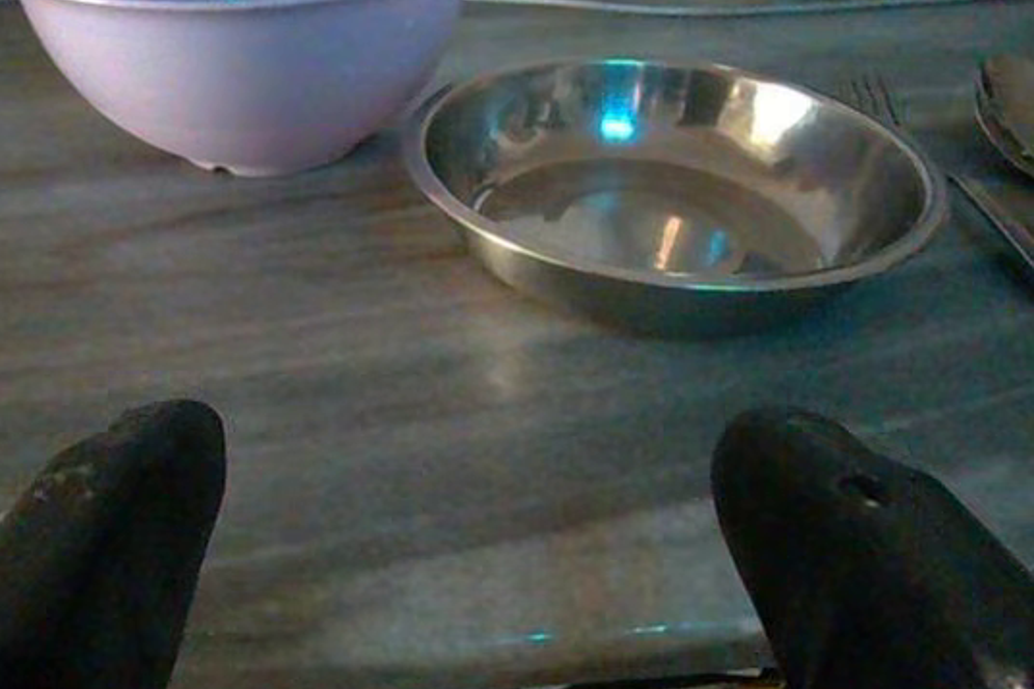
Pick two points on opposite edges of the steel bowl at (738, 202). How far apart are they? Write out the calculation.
Actual size ≈ 12.6 cm
Edges: (418, 184), (944, 215)
Size in pixels = √((944 − 418)² + (215 − 184)²) = 527 px
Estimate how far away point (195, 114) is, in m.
0.226
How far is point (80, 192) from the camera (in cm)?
24.7
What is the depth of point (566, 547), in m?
0.148
